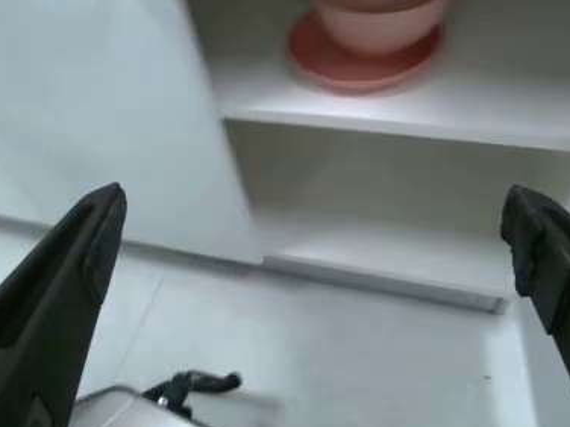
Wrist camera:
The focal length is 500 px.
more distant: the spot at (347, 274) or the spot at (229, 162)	the spot at (347, 274)
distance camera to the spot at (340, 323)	31 inches
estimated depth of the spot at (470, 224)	28 inches
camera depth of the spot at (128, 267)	36 inches
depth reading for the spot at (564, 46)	19 inches
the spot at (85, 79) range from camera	20 inches
